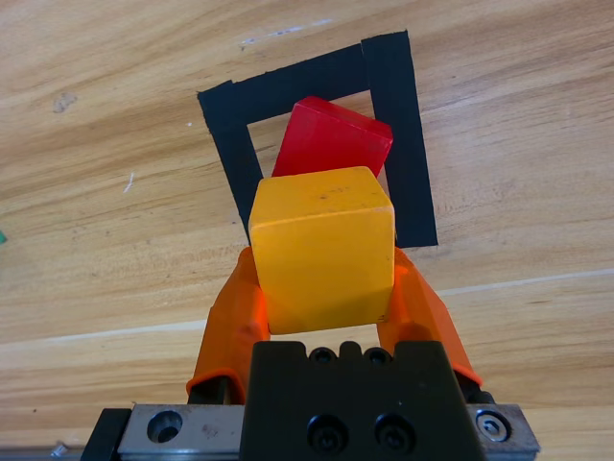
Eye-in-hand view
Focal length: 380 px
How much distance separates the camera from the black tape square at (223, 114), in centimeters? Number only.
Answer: 18.8
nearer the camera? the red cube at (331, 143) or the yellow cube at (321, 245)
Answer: yellow cube
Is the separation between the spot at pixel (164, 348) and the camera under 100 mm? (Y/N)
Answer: N
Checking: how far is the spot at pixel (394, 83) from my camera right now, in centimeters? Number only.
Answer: 16.8
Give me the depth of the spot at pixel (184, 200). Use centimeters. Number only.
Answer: 21.2
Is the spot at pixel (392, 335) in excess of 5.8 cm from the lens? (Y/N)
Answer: Y
